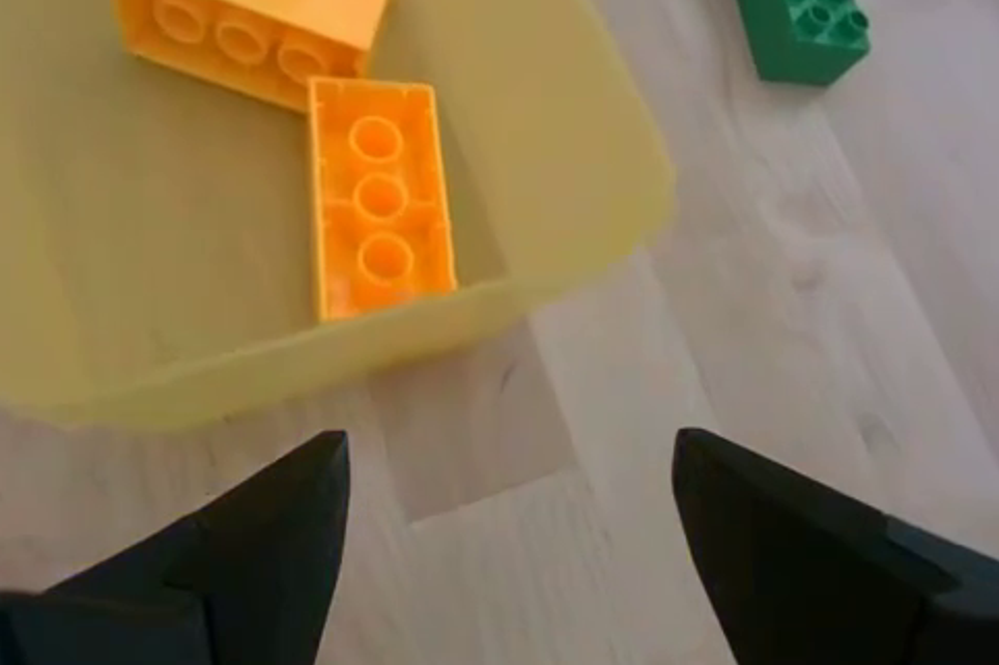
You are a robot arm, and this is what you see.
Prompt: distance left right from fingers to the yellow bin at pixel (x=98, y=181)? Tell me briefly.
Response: Roughly 9.7 centimetres left for the yellow bin.

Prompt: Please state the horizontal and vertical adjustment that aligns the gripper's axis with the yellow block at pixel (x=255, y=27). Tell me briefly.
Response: Roughly 5.5 centimetres left and 7.0 centimetres up.

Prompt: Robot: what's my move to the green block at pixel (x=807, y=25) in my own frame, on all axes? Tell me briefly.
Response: Roughly 11.0 centimetres right, 7.7 centimetres up and 14.8 centimetres forward.

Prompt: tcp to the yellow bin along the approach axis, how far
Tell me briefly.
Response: 7.3 centimetres along the approach axis.

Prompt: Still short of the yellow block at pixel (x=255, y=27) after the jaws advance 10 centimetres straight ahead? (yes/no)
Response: no

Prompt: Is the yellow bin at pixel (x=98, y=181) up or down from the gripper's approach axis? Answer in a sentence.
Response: For pointing at the yellow bin at pixel (x=98, y=181), the required vertical shift in the gripper frame is up.

